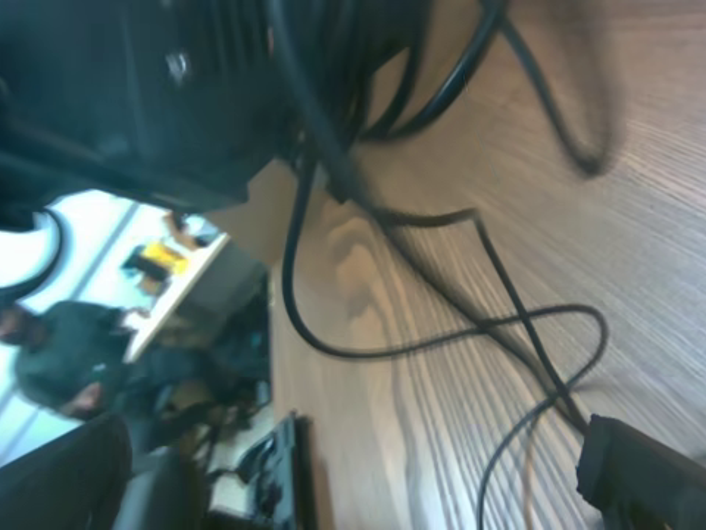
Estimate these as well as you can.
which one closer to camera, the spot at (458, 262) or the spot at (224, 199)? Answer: spot at (224, 199)
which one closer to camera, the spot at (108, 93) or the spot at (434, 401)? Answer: spot at (108, 93)
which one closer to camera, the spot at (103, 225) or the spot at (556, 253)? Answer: spot at (556, 253)
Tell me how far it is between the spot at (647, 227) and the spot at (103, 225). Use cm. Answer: 237.5
